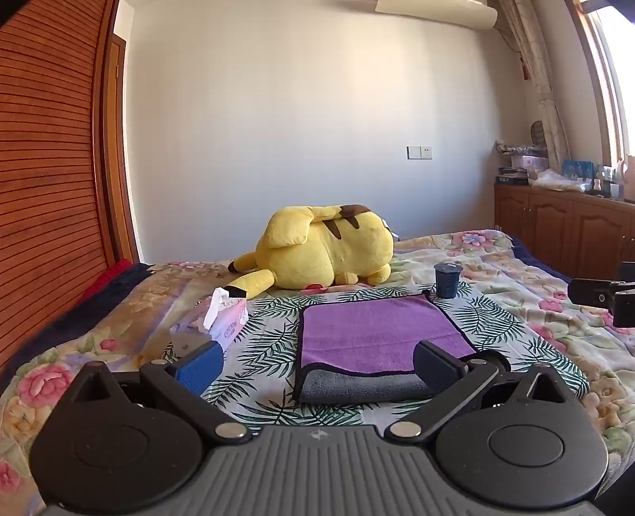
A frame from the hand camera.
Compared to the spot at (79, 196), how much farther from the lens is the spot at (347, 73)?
88.5 cm
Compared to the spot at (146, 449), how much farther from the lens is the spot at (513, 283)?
65.6 cm
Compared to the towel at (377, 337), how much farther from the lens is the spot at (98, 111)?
15.7 cm
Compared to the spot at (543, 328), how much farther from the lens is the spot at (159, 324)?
11.9 cm
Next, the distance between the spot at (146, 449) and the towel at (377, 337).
47.0 cm
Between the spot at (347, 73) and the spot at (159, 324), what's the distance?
173.5 cm
